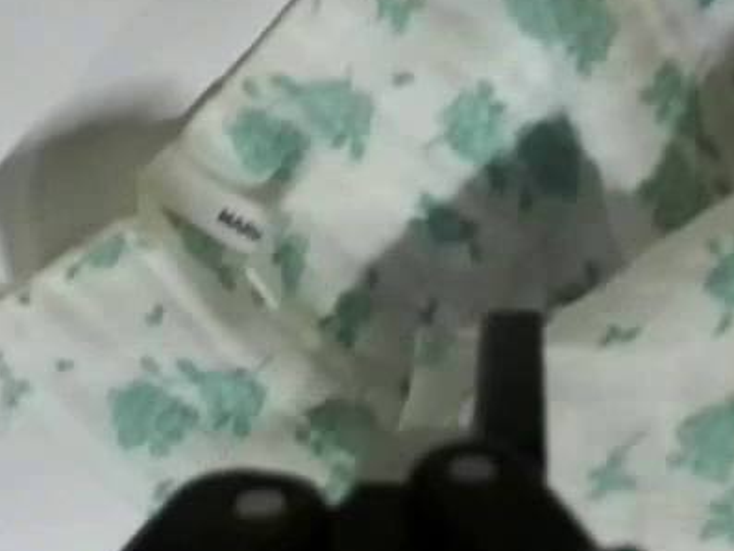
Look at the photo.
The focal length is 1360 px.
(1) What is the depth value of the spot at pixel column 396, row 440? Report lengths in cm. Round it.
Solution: Approximately 23 centimeters.
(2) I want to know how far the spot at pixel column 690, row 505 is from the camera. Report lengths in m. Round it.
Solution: 0.19 meters.
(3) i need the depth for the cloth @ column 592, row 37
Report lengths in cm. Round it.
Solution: The depth is 20 centimeters.
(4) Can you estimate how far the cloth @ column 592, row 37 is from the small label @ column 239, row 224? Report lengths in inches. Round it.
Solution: About 3 inches apart.
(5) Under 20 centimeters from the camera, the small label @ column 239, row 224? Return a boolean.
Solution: False
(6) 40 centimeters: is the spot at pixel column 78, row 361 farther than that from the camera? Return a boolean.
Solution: False
